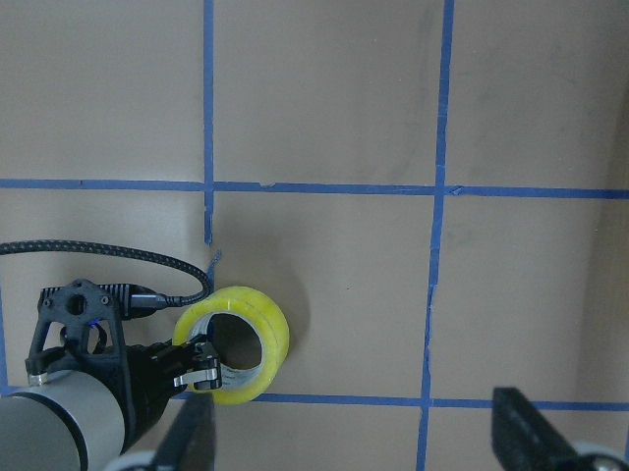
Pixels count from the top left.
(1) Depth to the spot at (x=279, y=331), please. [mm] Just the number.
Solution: 467
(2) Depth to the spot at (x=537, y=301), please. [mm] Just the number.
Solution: 496
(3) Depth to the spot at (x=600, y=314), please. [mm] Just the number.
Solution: 496
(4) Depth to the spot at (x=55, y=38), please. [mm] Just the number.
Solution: 466
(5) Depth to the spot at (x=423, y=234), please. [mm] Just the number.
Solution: 488
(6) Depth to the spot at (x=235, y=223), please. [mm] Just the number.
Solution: 490
